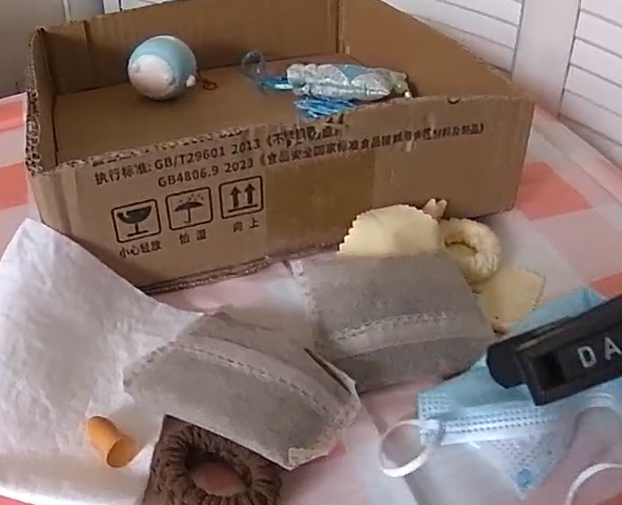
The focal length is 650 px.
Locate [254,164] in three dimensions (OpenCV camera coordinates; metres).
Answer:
(-0.024, -0.039, 0.283)

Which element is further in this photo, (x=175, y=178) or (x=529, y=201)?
(x=529, y=201)

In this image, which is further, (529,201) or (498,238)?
(529,201)

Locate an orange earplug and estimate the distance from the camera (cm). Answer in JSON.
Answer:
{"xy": [108, 441], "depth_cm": 21.9}

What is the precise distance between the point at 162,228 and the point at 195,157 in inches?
1.46

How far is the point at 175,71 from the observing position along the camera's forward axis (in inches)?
16.70

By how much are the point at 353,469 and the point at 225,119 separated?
0.866ft

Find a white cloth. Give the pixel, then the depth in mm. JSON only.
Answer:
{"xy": [41, 365], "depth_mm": 238}

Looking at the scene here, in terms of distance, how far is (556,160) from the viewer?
0.432m

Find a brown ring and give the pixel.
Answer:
(217, 479)

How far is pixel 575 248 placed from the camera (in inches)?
13.91

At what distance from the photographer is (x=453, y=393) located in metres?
0.236

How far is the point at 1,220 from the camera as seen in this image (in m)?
0.351

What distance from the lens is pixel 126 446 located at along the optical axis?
0.222 metres

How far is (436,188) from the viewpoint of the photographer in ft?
1.087

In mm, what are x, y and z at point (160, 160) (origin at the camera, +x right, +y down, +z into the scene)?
(-61, -39, 263)

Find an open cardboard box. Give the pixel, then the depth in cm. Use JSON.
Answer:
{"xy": [294, 174], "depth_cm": 29.4}

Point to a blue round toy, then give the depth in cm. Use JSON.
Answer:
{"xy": [160, 66], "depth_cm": 41.9}

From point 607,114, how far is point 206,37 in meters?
0.332

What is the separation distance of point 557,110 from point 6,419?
498mm

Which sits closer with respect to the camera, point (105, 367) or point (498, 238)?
point (105, 367)

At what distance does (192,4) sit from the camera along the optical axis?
18.39 inches

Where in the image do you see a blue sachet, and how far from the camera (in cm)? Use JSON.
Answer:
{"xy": [338, 84], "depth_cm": 42.1}
